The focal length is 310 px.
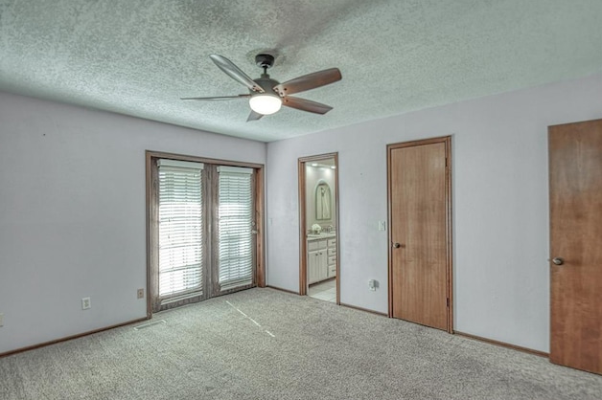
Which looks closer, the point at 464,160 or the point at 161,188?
the point at 464,160

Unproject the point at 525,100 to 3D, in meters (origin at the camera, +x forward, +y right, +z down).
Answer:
(2.94, 2.10, -0.94)

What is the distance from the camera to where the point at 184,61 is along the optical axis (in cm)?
233

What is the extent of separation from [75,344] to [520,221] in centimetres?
451

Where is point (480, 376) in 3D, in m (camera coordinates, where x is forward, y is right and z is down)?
(2.51, 1.44, 1.41)

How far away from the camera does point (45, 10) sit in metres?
1.70

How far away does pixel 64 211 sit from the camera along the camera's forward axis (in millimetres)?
3239

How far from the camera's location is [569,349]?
2.62 metres

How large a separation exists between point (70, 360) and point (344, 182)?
350 centimetres

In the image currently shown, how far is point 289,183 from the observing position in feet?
16.6

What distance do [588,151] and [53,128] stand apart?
493cm

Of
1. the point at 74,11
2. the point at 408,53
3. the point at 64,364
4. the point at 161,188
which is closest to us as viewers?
the point at 74,11

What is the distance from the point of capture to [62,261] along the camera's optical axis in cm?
322

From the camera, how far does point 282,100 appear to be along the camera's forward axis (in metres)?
2.38

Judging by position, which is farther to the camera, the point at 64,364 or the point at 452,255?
the point at 452,255

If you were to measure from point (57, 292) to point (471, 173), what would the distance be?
4.42 metres

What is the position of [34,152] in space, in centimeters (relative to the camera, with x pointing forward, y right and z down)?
(308, -263, -47)

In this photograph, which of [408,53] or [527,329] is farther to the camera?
[527,329]

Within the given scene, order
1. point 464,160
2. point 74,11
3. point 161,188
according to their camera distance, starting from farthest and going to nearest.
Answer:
point 161,188
point 464,160
point 74,11

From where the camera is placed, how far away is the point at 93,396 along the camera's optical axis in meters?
2.28

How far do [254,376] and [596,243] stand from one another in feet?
9.71

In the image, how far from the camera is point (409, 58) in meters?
2.34

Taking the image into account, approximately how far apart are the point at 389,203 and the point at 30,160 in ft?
12.6
